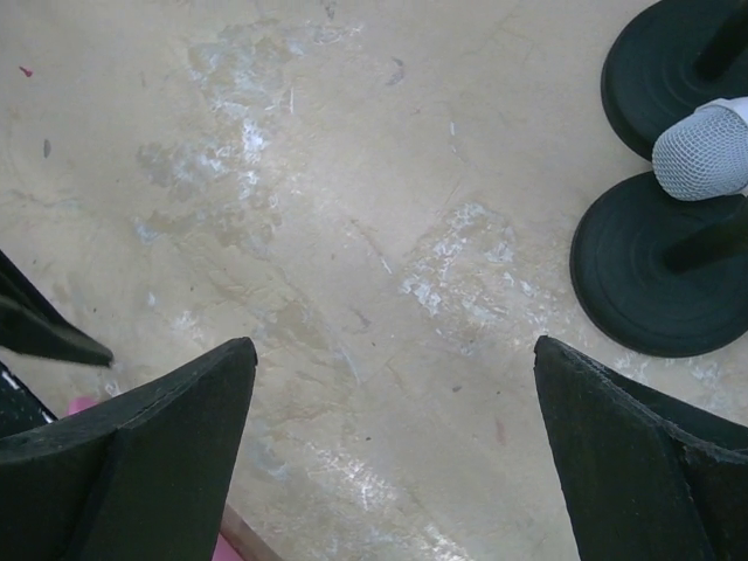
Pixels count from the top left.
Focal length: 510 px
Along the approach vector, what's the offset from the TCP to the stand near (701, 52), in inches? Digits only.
8.2
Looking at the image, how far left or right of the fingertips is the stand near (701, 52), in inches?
right: 6.9
